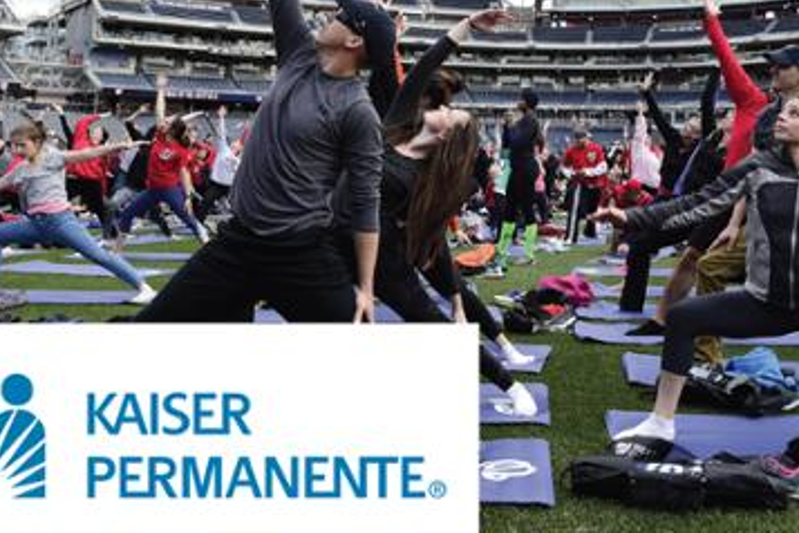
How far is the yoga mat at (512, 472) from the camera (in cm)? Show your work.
Endpoints: (479, 472), (553, 472)
Real size ≈ 32.0 cm
Apparent size = 553 − 479 = 74 px
Focal length ≈ 770 px
Depth = focal length × real size ÷ apparent size = 770 × 32.0 ÷ 74 = 333.0 cm
